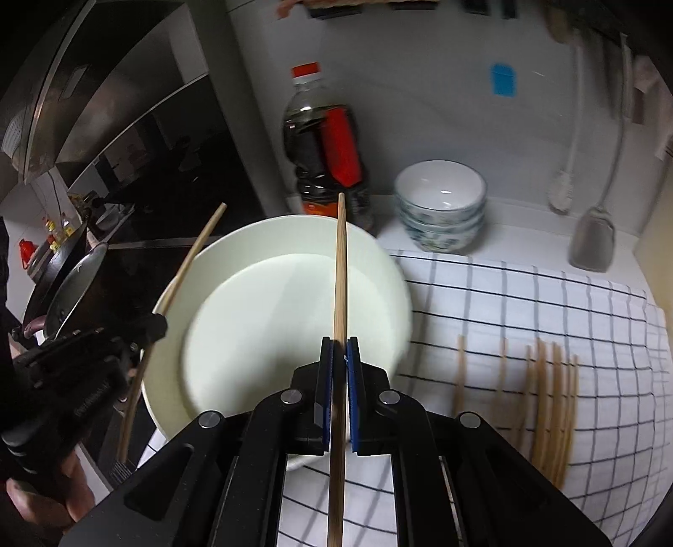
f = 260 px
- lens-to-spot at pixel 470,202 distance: 26 cm.
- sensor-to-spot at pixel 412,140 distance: 32 cm.
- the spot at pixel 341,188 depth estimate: 30 cm.
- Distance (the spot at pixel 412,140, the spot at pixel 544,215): 25 cm.
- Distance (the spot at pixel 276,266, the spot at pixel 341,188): 13 cm.
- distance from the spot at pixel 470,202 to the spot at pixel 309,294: 22 cm.
